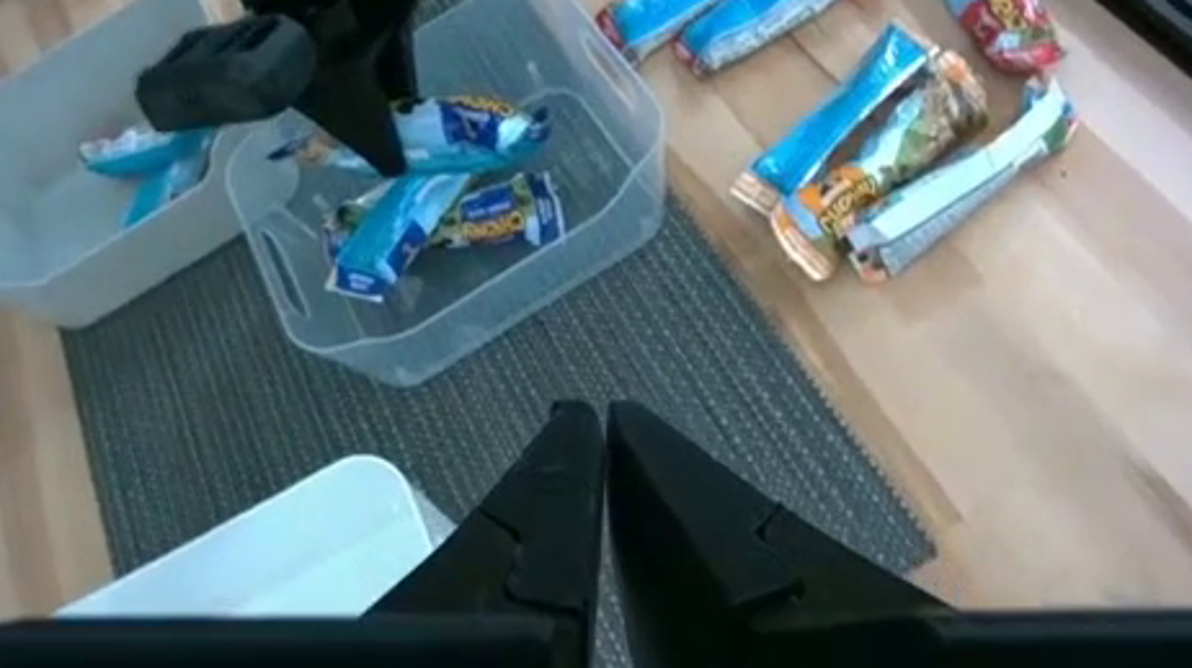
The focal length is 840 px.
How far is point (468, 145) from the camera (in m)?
0.366
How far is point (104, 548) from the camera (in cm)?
44.9
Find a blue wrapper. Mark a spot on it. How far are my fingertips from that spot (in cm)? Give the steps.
Where the fingertips would meet: pixel (618, 446), depth ~ 10.9 cm
Blue wrapper: pixel (790, 163), depth ~ 41.1 cm
Ahead = object depth - fingertip depth = 41.1 - 10.9 = 30.2 cm
Right of the fingertips ~ 11.3 cm
Down from the fingertips ~ -8.7 cm
Distance = sqrt(ahead**2 + right**2 + down**2) = sqrt(30.2**2 + 11.3**2 + (-8.7)**2) = 33.4 cm
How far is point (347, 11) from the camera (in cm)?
31.4
